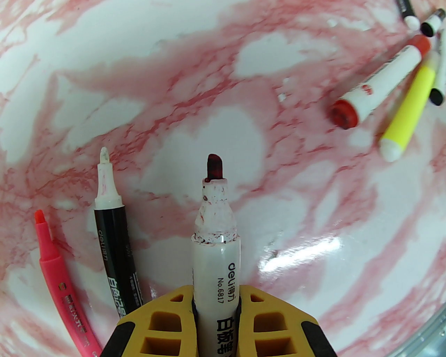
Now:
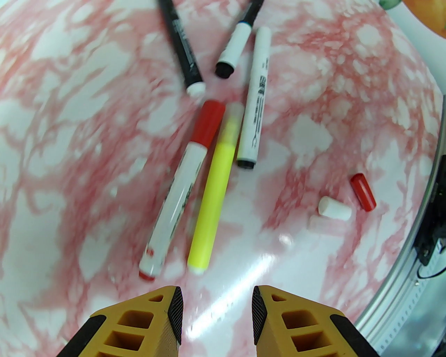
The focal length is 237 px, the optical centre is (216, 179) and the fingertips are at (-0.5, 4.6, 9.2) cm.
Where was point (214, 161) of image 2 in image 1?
[422, 73]
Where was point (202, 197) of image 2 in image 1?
[406, 93]
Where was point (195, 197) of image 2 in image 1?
[401, 89]
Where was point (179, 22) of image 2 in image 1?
out of view
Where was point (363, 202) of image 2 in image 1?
out of view
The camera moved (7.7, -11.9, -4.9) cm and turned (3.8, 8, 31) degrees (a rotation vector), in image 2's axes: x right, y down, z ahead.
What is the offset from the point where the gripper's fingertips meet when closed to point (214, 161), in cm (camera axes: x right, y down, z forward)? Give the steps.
Match in image 1: (422, 73)
Lens distortion: too large to triangulate
Estimated depth ≈ 17.3 cm
Right of the camera = (x - centre x) * depth / focal length = (214 - 216) * 17.3 / 237 = -0.1 cm
Down from the camera = (y - centre y) * depth / focal length = (161 - 179) * 17.3 / 237 = -1.3 cm
Offset = (right, down, depth) - fingertips = (-0.1, -1.3, 17.3) - (-0.5, 4.6, 9.2) = (0.4, -5.9, 8.1) cm
Between the fingers? no
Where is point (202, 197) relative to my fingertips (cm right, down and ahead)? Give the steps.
Match in image 1: (406, 93)
Lens distortion: too large to triangulate
Estimated depth ≈ 17.9 cm
Right of the camera = (x - centre x) * depth / focal length = (202 - 216) * 17.9 / 237 = -1.1 cm
Down from the camera = (y - centre y) * depth / focal length = (197 - 179) * 17.9 / 237 = 1.4 cm
Offset = (right, down, depth) - fingertips = (-1.1, 1.4, 17.9) - (-0.5, 4.6, 9.2) = (-0.6, -3.2, 8.7) cm
Between the fingers? no
